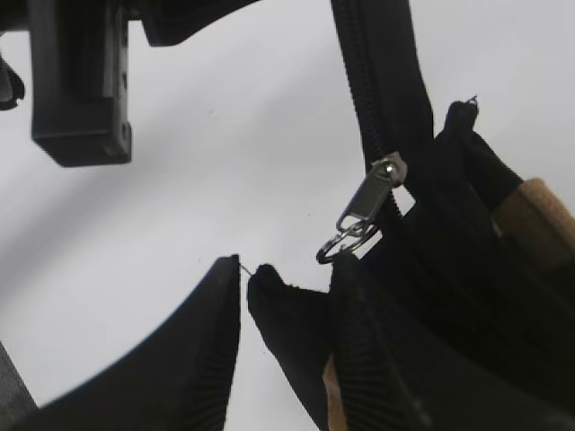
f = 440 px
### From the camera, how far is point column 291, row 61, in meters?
0.414 m

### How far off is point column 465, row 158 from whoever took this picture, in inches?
6.0 in

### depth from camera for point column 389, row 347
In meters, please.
0.076 m

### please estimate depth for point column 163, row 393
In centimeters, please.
6.3 cm

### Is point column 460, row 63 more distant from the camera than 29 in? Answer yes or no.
no

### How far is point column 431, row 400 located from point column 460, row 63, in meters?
0.366 m

